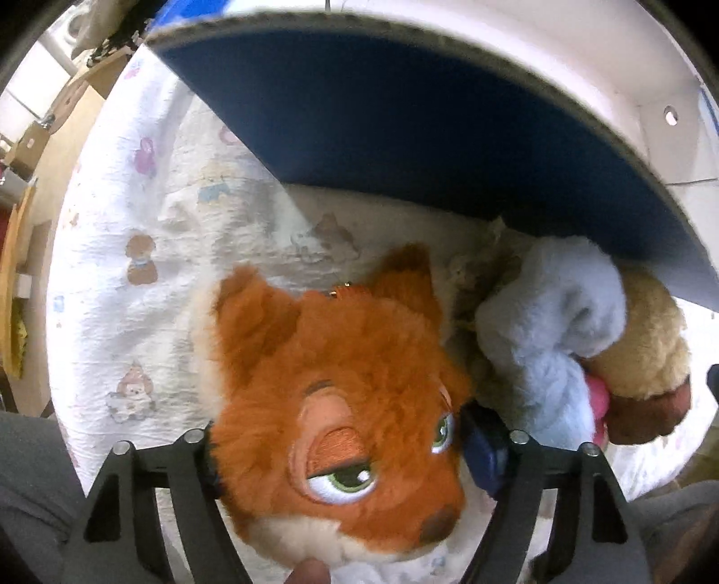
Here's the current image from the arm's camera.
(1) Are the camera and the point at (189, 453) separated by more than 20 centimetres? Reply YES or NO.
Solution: NO
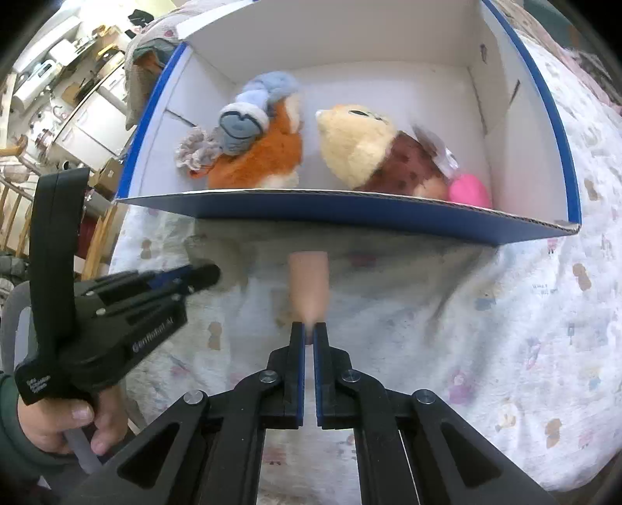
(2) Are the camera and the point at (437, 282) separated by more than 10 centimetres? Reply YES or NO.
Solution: YES
